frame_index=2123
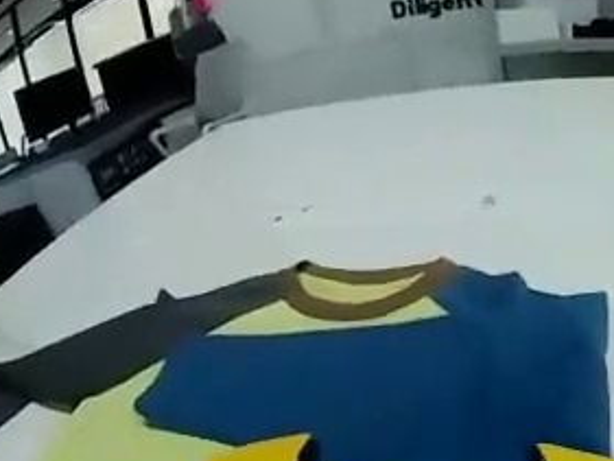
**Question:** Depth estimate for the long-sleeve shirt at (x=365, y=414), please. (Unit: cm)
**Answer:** Maybe 23.9 cm.

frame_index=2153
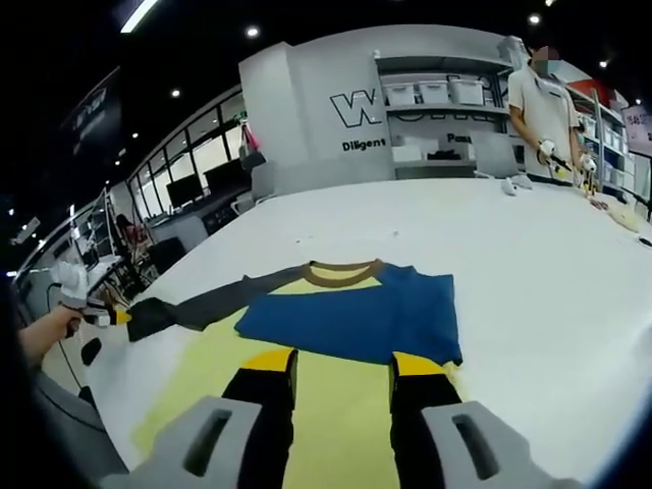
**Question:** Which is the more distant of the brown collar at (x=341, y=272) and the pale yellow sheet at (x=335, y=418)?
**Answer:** The brown collar is more distant.

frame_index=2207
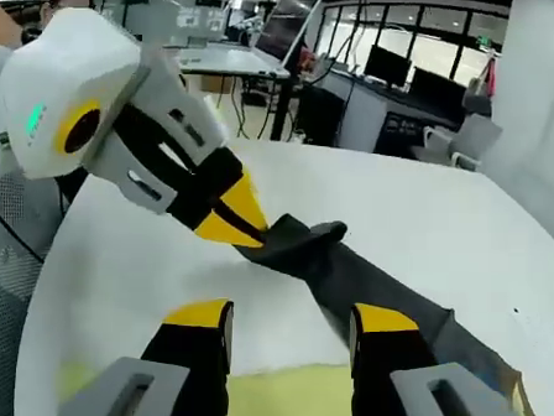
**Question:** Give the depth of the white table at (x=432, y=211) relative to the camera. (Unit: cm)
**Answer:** The white table at (x=432, y=211) sits about 43.7 cm away.

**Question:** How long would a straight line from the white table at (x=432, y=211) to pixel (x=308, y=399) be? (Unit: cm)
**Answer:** About 41.4 cm, straight-line.

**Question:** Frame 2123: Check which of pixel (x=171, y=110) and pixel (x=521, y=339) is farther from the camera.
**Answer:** Pixel (x=171, y=110).

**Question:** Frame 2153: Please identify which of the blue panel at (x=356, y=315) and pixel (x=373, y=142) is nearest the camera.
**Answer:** the blue panel at (x=356, y=315)

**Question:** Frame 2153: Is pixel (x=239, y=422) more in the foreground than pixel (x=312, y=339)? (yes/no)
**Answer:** yes

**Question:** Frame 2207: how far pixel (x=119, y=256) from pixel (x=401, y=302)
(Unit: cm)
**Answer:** Estimated: 29.5 cm.

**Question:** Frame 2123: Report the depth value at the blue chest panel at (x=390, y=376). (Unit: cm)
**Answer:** About 25.9 cm from the camera.

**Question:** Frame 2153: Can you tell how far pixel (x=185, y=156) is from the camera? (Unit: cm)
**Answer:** 319.6 cm, roughly.

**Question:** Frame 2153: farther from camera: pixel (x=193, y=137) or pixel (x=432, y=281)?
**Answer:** Pixel (x=193, y=137), by depth.

